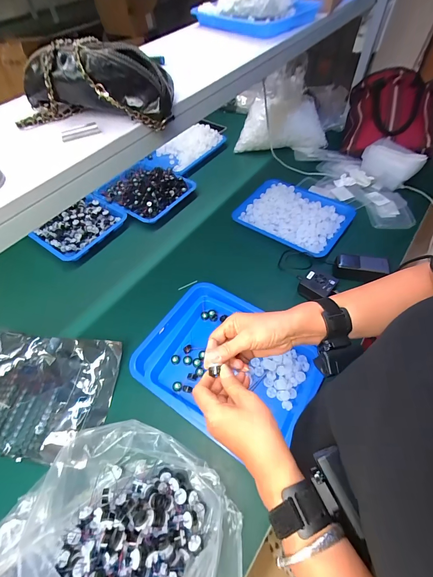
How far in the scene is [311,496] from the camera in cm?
23.4

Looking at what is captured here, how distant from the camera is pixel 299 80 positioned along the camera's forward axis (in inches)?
40.53

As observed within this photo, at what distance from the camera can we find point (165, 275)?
82.7 cm

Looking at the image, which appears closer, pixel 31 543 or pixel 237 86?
pixel 31 543

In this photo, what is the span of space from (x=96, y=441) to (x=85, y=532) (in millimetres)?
131

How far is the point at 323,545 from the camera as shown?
0.716 feet

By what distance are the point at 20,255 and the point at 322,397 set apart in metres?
0.885

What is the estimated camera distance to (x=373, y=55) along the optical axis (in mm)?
1060

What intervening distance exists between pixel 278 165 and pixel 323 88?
19.94 inches

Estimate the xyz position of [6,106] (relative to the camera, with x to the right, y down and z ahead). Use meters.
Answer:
(-0.342, -0.297, 0.432)

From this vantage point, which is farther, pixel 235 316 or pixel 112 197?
pixel 112 197

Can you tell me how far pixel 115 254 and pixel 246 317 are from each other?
0.686 metres

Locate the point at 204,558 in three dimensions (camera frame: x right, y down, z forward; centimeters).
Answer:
(-1.9, 42.1, 41.4)

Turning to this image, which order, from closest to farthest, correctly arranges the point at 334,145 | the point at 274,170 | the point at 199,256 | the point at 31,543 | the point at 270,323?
the point at 270,323, the point at 31,543, the point at 199,256, the point at 274,170, the point at 334,145

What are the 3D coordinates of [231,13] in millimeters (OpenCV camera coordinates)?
(32, -586, 565)

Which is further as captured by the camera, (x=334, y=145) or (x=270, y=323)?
(x=334, y=145)

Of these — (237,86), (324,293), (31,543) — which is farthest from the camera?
(324,293)

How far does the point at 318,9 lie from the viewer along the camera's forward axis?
61.3 cm

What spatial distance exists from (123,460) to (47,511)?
13.3 centimetres

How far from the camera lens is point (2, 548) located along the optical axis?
402 millimetres

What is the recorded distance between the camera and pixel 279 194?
899mm

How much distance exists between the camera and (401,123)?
107.3 centimetres

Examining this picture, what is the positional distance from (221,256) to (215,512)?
0.627 meters
